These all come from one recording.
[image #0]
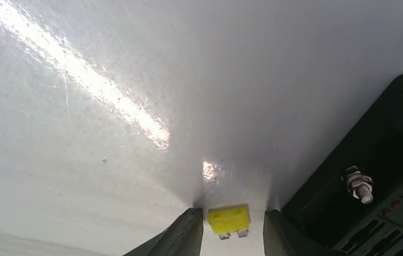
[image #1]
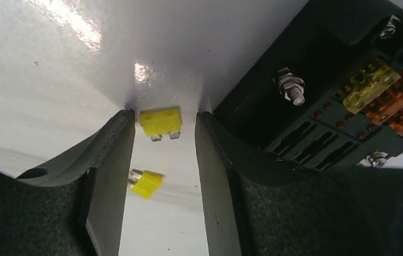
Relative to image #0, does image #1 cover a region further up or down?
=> Down
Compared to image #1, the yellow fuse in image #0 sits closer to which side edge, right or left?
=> Right
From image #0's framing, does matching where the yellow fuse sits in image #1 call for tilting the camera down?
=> Yes
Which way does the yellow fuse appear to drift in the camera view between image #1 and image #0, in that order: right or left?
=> Right
